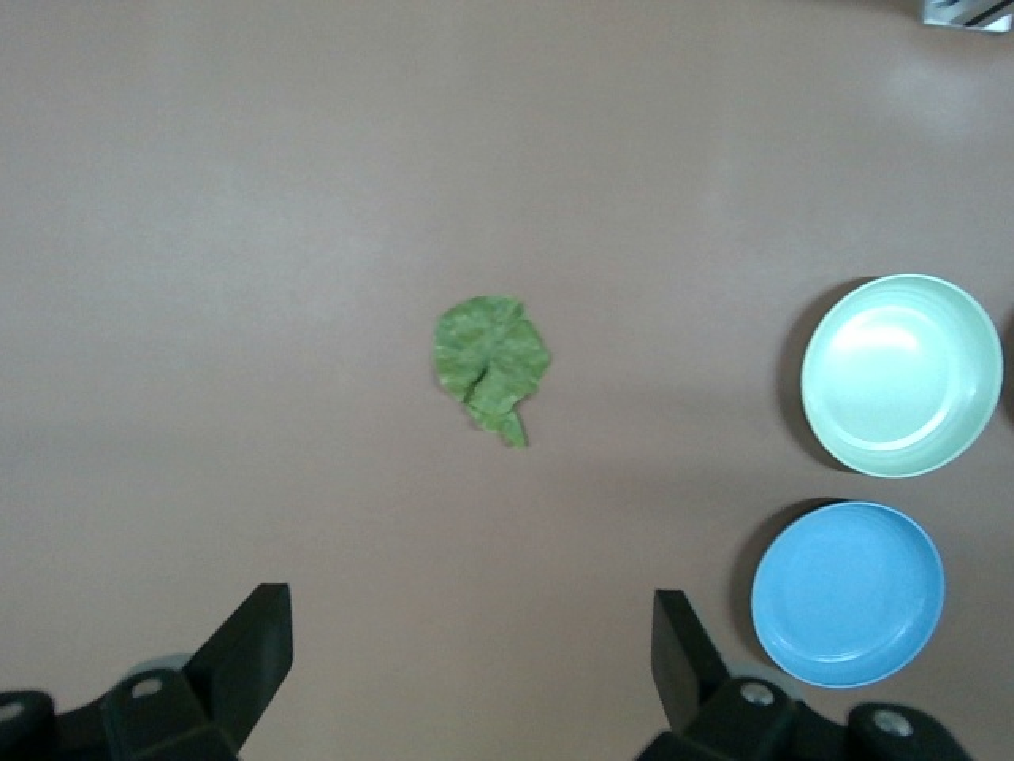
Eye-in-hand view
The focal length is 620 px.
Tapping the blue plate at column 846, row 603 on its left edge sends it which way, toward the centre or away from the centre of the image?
Away from the centre.

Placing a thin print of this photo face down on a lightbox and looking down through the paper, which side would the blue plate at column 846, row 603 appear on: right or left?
Left.

